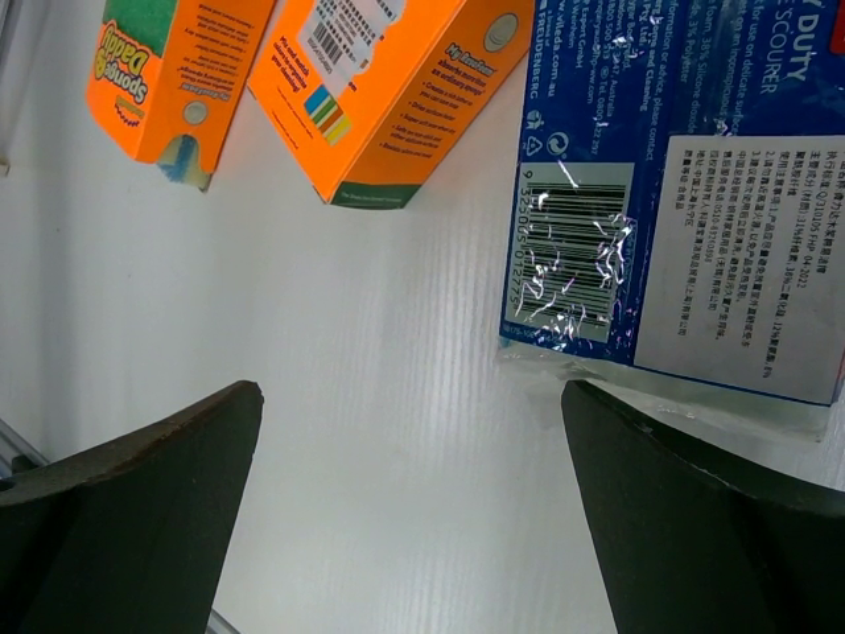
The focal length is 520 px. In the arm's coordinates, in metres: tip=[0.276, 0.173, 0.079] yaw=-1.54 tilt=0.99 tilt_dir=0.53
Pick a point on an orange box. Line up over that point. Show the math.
Orange box: at (371, 86)
Going straight down, the gripper lands at: (512, 367)
Offset right in the image ~ -0.029 m
Offset up in the image ~ 0.099 m
Image right, in the arm's axes = (cos(yaw), sin(yaw)) = (cos(-1.54), sin(-1.54)) = (0.031, -1.000)
Image up, in the arm's axes = (-sin(yaw), cos(yaw)) = (1.000, 0.031)
Move = offset right * image right + offset up * image up = -0.029 * (0.031, -1.000) + 0.099 * (1.000, 0.031) = (0.098, 0.032) m
Goal = tip + move = (0.276, 0.173) + (0.098, 0.032) = (0.374, 0.205) m
Length of the move = sqrt(0.098**2 + 0.032**2) = 0.103 m
Lined up before moving (within 0.02 m)? 0.103 >= 0.02, so no
